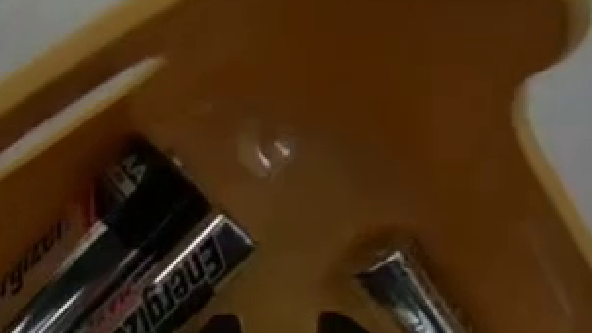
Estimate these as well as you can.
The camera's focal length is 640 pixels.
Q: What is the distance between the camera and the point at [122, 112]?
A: 10.2 cm
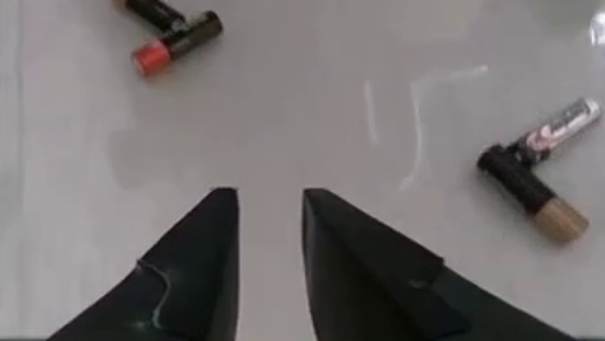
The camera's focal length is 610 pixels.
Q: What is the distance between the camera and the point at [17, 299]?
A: 23.2 cm
